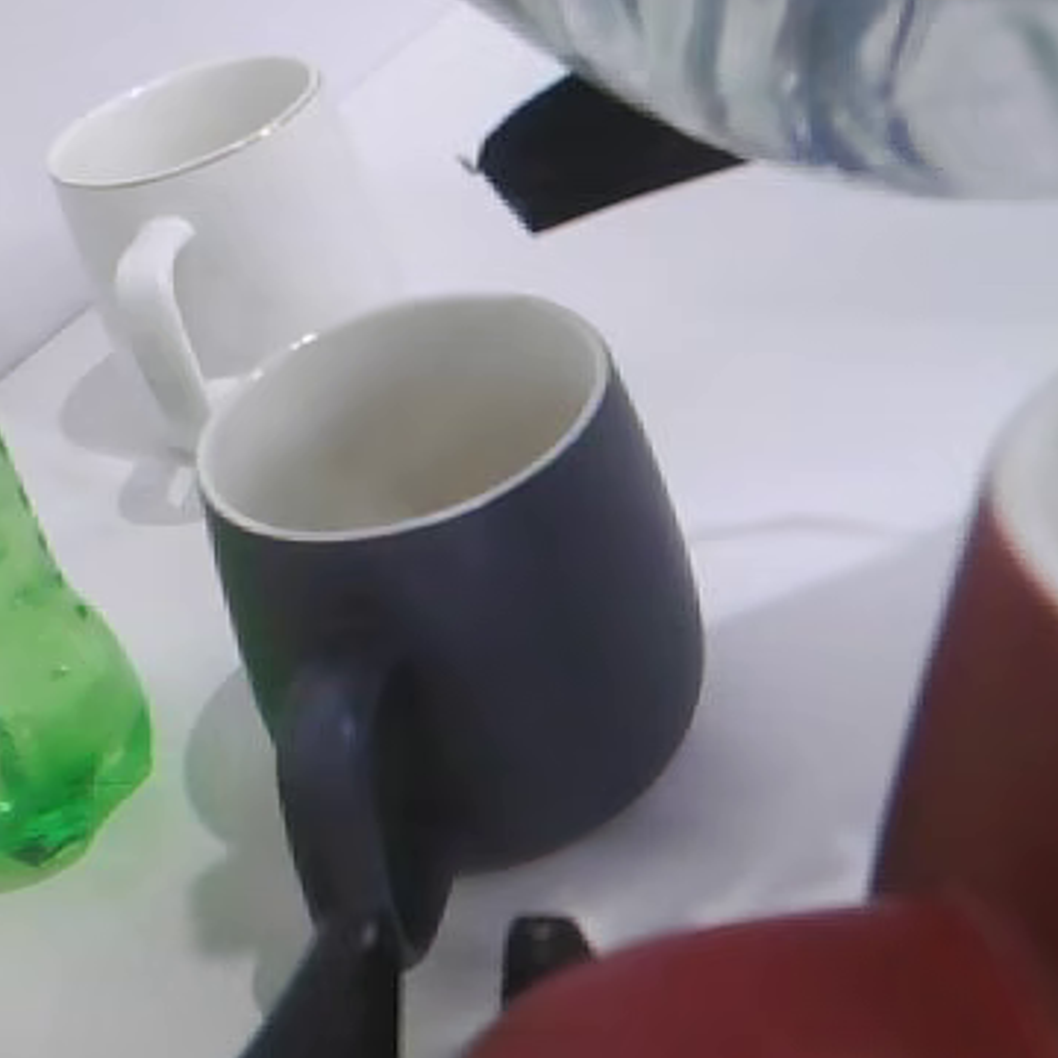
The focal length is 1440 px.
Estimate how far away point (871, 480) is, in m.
0.342
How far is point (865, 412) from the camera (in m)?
0.363
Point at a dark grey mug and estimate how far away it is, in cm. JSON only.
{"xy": [456, 577], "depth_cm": 23.5}
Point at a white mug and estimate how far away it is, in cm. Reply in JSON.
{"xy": [216, 204], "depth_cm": 38.2}
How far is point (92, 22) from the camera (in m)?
0.532
